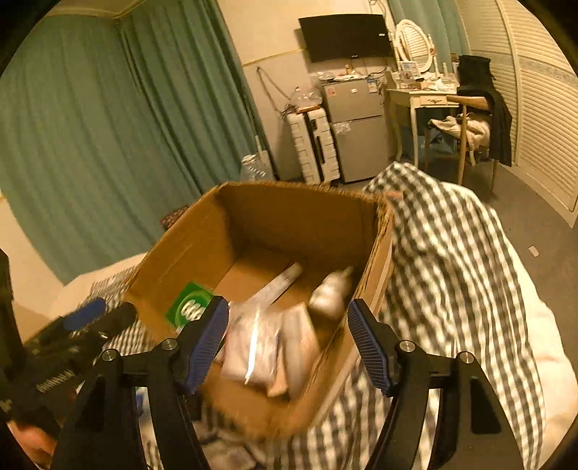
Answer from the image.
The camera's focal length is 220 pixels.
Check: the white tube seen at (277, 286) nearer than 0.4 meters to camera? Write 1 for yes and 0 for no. 1
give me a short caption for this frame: Cardboard box on a checkered blanket in a bedroom
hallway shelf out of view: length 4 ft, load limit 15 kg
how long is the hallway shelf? 4 ft
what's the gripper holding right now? nothing, it's empty
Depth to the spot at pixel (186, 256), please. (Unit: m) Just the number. 0.322
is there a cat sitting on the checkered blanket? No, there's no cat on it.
